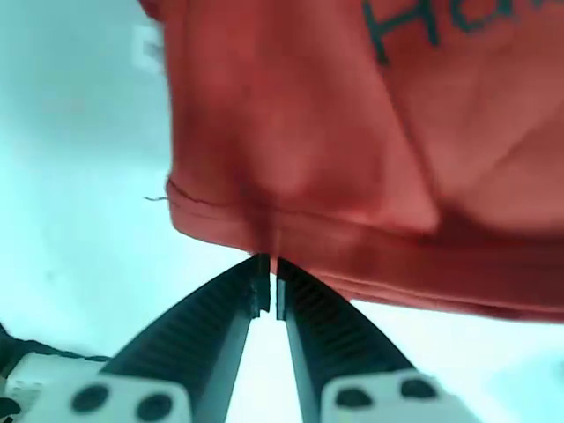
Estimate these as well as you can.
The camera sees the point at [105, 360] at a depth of 22 cm.
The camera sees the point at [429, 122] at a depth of 13 cm.
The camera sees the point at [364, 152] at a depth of 13 cm.
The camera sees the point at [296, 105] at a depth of 12 cm.
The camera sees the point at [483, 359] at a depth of 18 cm.
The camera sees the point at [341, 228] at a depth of 15 cm.
